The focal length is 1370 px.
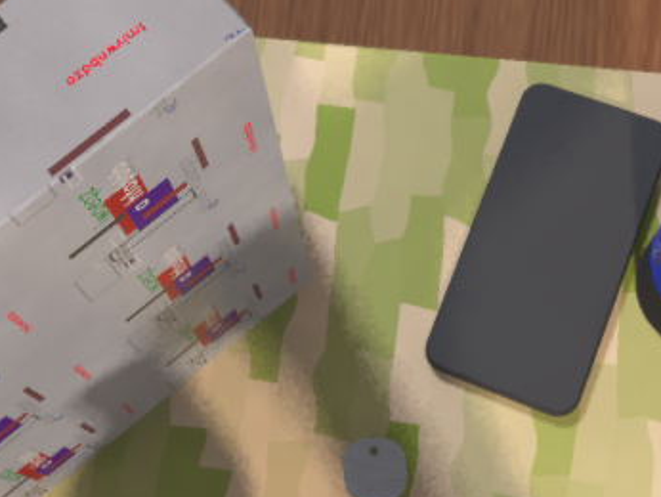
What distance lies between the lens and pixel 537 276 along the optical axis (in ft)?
2.016

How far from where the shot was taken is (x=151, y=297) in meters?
0.481

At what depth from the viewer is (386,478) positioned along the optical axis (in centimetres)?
59.9

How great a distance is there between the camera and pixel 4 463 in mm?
521

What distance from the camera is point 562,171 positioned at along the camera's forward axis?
0.626 metres

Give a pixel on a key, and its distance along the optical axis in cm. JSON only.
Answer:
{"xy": [375, 478], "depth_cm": 60.0}

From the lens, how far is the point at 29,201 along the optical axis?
13.61 inches

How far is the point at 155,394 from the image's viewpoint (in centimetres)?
59.8
